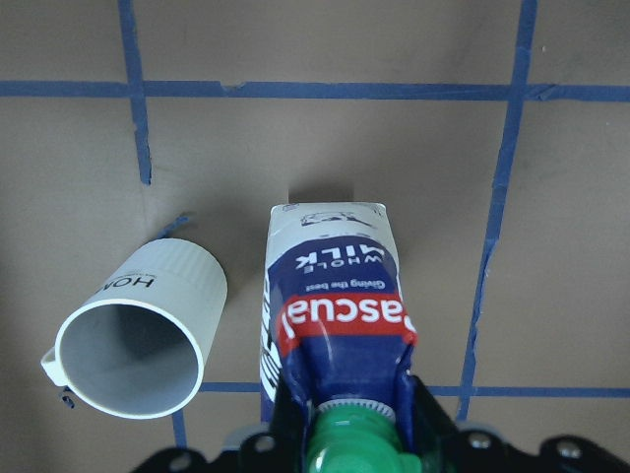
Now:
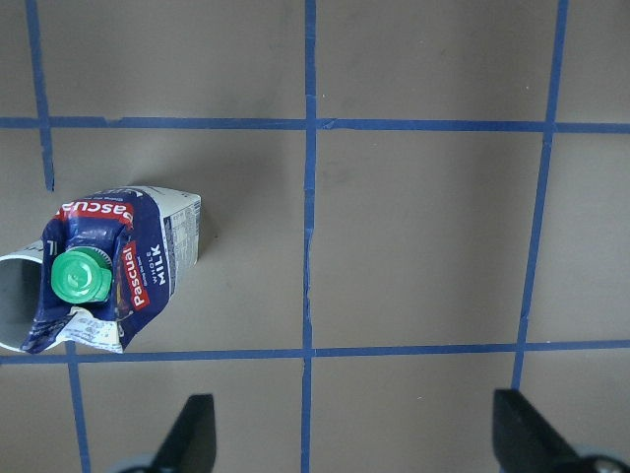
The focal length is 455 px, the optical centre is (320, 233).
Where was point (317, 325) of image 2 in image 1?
[483, 360]
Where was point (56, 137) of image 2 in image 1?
[153, 110]
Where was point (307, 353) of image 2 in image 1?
[466, 391]
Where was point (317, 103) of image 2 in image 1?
[531, 61]
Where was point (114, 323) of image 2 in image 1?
out of view
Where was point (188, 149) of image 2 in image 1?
[335, 128]
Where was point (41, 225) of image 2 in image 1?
[135, 228]
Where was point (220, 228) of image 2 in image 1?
hidden
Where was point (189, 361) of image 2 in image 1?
hidden
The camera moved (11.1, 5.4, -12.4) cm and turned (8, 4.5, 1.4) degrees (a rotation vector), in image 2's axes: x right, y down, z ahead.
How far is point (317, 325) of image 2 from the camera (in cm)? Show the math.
Same point in image 1: (483, 360)
Lens distortion: small
Corrected for the turn = (483, 360) rotated by (-8, -4.5, -1.4) degrees = (454, 424)
Shift in x = 454 - 317 = 137 px
Pixels from centre = 454 - 320 = 134 px
Depth = (focal length × move right - pixels from centre × move ahead) / shift = (455 × 11.1 - 134 × (-12.4)) / 137 = (5050.5 - (-1661.6)) / 137 = 6712.1 / 137 = 49.0 cm
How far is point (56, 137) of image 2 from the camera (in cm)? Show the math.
Same point in image 1: (153, 110)
Lens distortion: small
Corrected for the turn = (153, 110) rotated by (-8, -4.5, -1.4) degrees = (114, 178)
Shift in x = 114 - 56 = 58 px
Pixels from centre = 114 - 320 = -206 px
Depth = (focal length × move right - pixels from centre × move ahead) / shift = (455 × 11.1 - (-206) × (-12.4)) / 58 = (5050.5 - 2554.4) / 58 = 2496.1 / 58 = 43.0 cm
